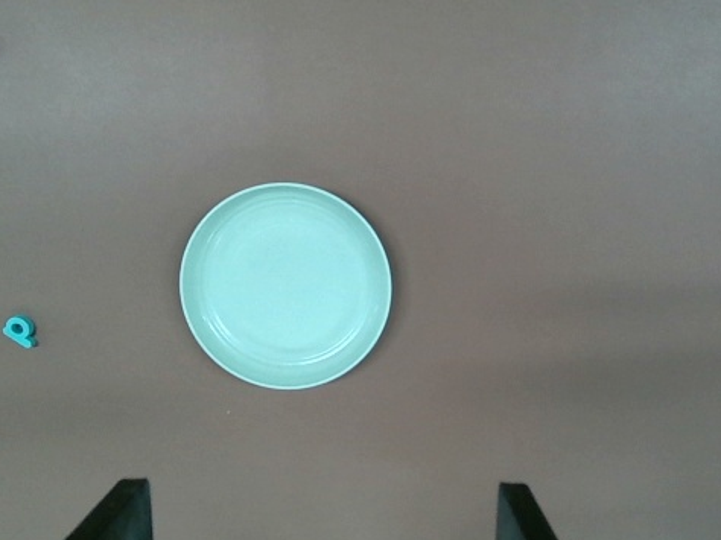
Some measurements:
How far is pixel (67, 137) from me, looking through this camera? Round it. Tell me briefly.
Answer:
The camera is 56 cm from pixel (67, 137).
Let me know the depth of pixel (227, 248). Round it. Tell me briefly.
Answer:
Maybe 57 cm.
Please report the distance between the lens and pixel (110, 536). Round it. Tell me briefly.
Answer:
The depth is 12 cm.
Can you tell me which is farther away, pixel (405, 5) or pixel (180, 419)? Tell me briefly.
Answer:
Probably pixel (180, 419).
Now find how far pixel (151, 435) is from pixel (405, 5). Round it. Tell me briefly.
Answer:
About 49 cm, straight-line.
Tell me the distance from the viewpoint to pixel (60, 187). Round it. Tell me briefly.
Answer:
Depth: 57 cm.
